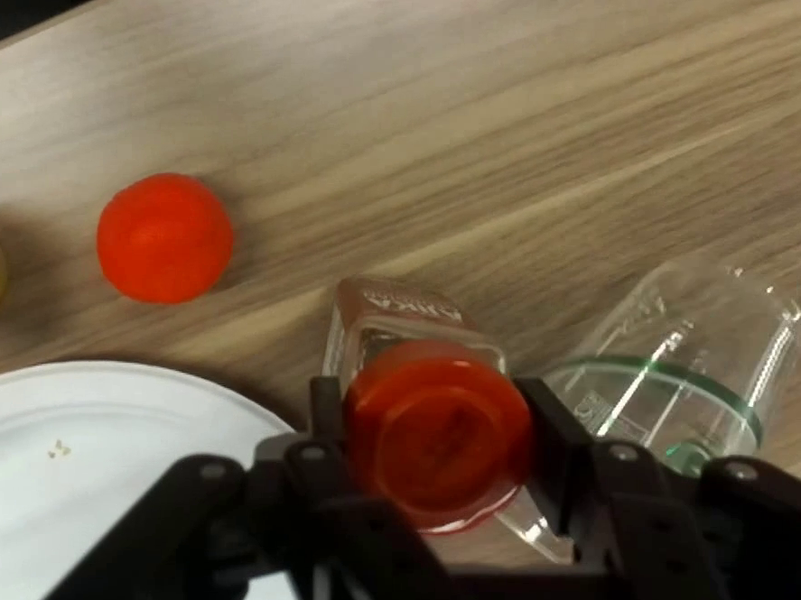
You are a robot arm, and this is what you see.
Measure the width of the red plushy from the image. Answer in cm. 4.5 centimetres
